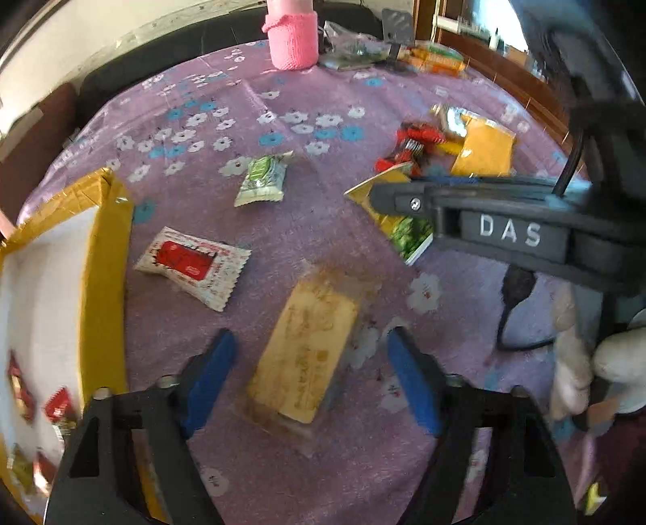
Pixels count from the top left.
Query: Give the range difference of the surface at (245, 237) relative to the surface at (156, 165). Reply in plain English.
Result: Just about -1.7 inches.
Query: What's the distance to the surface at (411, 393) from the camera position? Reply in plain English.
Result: 3.0 inches or so.
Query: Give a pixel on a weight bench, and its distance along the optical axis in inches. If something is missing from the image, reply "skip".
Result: skip
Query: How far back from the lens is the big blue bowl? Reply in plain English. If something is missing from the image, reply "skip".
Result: skip
